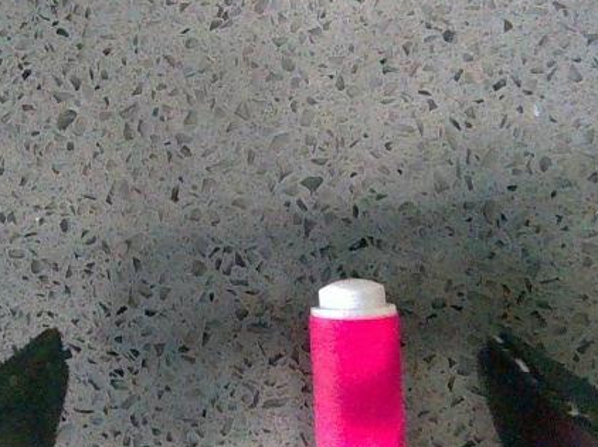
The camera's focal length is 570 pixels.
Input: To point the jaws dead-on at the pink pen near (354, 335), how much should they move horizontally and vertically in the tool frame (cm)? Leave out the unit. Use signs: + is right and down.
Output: [+1.5, -0.5]
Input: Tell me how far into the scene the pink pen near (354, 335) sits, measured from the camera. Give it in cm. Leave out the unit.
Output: 9.5
